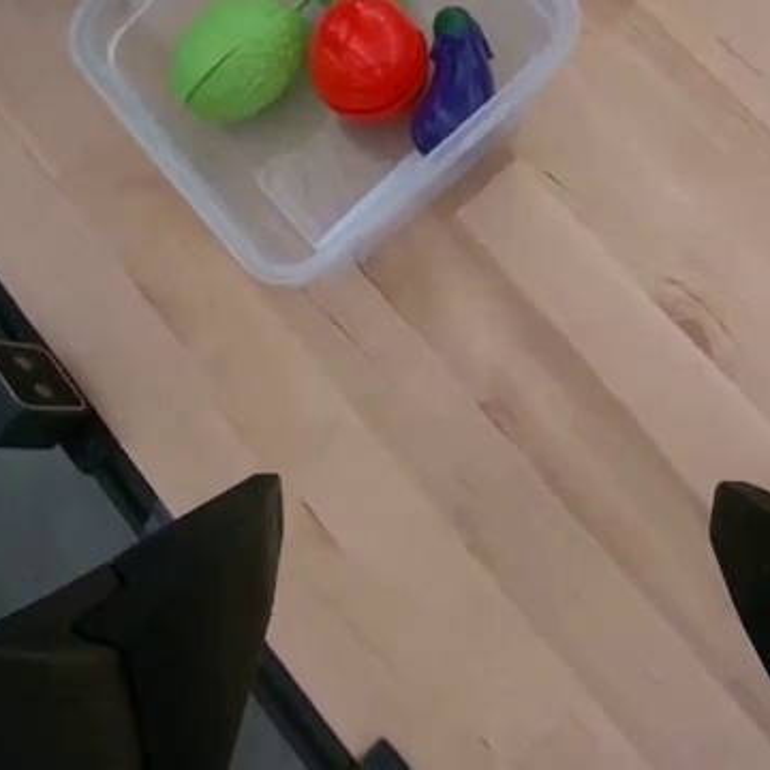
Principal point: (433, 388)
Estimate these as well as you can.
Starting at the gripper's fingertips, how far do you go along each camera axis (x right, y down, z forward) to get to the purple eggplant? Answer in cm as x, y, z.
0.3, -15.2, 20.1
